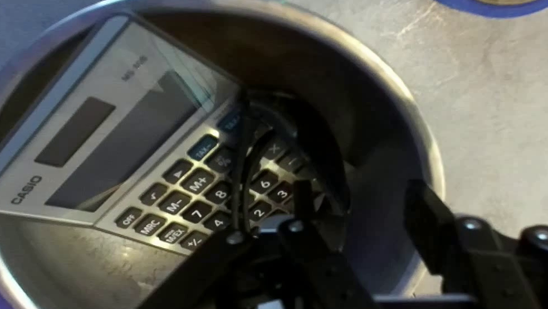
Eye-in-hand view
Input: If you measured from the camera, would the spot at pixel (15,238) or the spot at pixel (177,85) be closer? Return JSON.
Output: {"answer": "spot at pixel (177,85)"}
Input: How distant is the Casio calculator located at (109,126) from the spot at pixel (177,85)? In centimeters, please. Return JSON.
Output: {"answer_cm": 3.0}
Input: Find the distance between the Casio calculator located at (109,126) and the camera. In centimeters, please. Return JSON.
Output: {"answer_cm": 15.3}
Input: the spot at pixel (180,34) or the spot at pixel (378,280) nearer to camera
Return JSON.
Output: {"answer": "spot at pixel (180,34)"}
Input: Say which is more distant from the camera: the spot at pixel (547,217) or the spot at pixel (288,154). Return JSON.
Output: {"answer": "spot at pixel (547,217)"}
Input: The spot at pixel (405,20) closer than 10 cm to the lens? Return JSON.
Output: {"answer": false}
